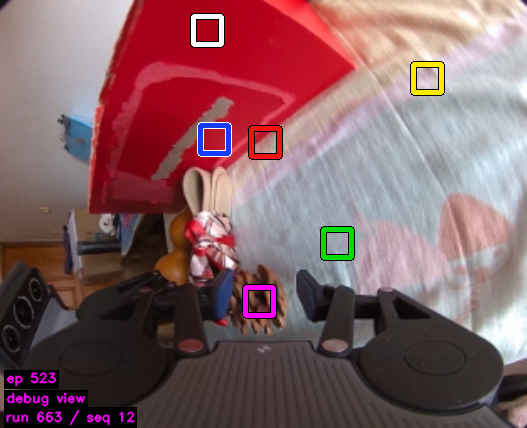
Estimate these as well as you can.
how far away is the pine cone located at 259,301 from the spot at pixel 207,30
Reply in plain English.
It comes to 163 millimeters.
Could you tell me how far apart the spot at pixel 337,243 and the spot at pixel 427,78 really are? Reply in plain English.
Around 116 millimeters, point to point.
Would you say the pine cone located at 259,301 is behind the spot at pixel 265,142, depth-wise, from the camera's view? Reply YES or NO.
NO
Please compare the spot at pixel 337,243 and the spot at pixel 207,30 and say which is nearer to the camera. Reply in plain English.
Going with the spot at pixel 207,30.
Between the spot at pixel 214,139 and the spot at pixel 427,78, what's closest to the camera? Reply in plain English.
I'd say the spot at pixel 427,78.
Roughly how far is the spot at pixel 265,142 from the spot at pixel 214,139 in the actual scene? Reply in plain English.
Best guess: 43 millimeters.
